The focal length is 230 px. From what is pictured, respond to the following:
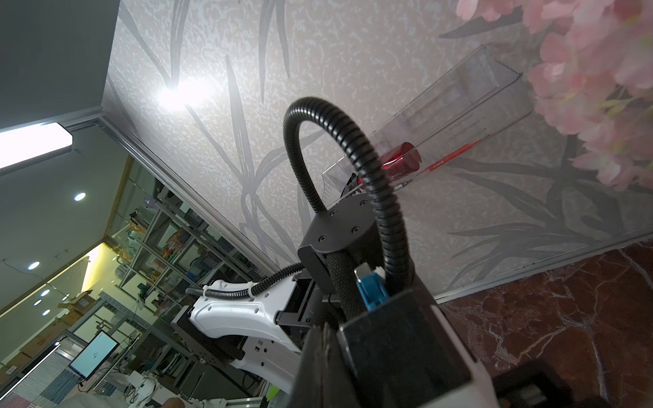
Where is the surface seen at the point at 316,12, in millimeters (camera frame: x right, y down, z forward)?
(-18, -304, 397)

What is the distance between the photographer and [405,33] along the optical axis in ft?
1.26

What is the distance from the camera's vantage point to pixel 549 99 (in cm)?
17.5

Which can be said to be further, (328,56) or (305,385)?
(328,56)

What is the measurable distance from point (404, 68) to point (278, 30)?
0.24 metres

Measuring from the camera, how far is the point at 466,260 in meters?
0.58

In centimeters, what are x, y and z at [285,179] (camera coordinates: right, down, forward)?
(-10.8, -5.8, 59.4)

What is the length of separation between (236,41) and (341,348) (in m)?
0.54

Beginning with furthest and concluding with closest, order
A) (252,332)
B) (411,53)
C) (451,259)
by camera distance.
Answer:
(451,259) → (411,53) → (252,332)

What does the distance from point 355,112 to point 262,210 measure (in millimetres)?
368

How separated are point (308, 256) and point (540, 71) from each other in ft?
0.73

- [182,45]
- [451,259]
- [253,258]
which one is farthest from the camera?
[253,258]

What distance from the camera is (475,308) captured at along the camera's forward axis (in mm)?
506

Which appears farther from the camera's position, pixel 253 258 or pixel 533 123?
pixel 253 258

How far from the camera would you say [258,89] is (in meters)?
0.49

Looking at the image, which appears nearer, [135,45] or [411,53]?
[411,53]

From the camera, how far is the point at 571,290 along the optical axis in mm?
414

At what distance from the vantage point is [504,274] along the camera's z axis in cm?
53.0

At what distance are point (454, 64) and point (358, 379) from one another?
0.46 metres

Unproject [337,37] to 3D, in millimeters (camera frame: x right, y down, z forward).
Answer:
(18, -272, 408)

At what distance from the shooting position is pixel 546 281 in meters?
0.45

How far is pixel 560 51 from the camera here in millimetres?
150

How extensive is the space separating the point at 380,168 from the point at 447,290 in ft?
2.23
